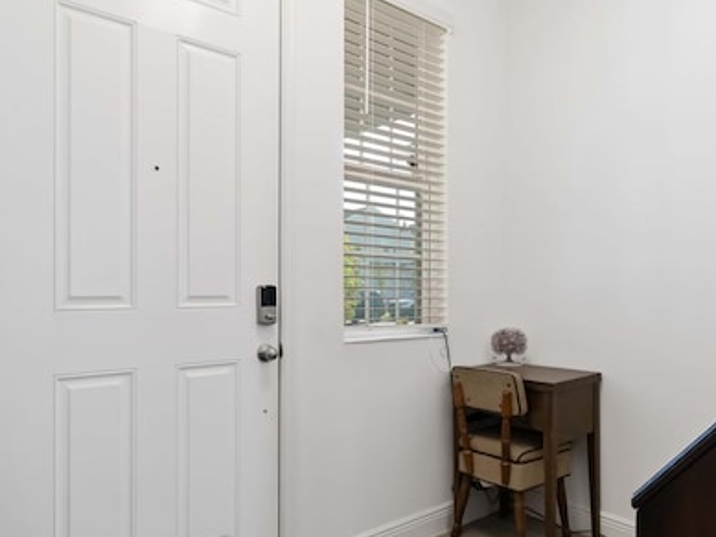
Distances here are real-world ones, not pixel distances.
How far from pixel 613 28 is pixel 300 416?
2236mm

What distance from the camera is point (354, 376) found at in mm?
2294

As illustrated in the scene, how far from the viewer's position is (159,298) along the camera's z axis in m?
1.80

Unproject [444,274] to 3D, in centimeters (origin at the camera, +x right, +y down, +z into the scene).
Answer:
(42, 4, 265)

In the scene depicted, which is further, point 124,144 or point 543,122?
point 543,122

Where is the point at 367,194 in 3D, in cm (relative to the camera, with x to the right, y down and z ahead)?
(4, -32, 244)

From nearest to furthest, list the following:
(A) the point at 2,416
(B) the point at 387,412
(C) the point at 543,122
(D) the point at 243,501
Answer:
1. (A) the point at 2,416
2. (D) the point at 243,501
3. (B) the point at 387,412
4. (C) the point at 543,122

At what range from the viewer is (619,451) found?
247 centimetres

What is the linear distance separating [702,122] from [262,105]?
5.84 feet

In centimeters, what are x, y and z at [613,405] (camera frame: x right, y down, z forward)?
(119, 64, 250)

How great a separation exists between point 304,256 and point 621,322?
1.49 metres

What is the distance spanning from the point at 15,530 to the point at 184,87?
144 cm

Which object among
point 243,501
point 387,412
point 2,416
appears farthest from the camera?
point 387,412

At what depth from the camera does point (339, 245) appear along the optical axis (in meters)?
2.28

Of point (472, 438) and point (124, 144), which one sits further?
point (472, 438)

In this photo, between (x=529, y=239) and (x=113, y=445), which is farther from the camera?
(x=529, y=239)

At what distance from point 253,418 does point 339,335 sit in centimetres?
49

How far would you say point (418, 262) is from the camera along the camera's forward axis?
2.64 meters

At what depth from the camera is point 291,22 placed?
2177mm

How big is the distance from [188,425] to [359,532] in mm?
931

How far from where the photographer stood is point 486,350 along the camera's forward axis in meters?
2.81

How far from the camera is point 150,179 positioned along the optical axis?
1810 mm

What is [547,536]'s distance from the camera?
7.22 feet
